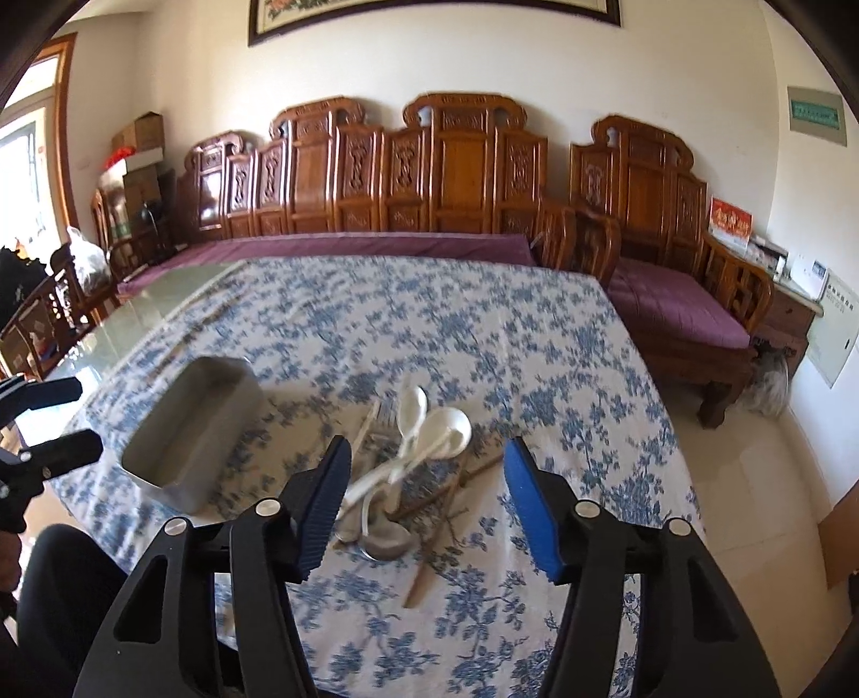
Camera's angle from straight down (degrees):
54
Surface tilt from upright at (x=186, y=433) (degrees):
89
